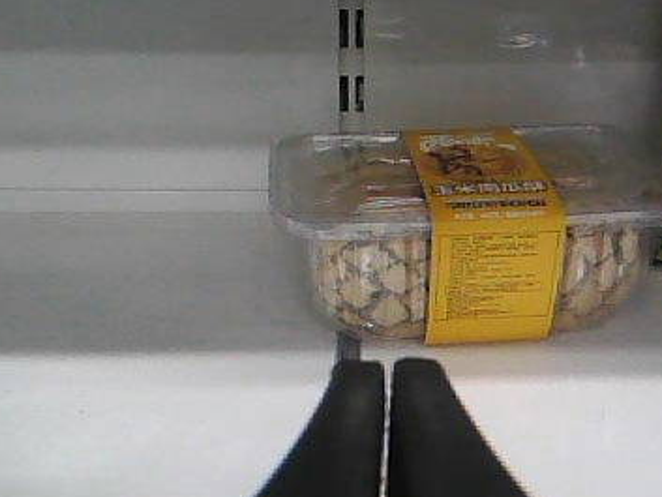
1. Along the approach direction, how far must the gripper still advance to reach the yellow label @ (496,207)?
Estimated 36.1 cm.
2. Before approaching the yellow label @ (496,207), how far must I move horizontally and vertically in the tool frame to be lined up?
You'd move 6.1 cm to the right and 11.5 cm down.
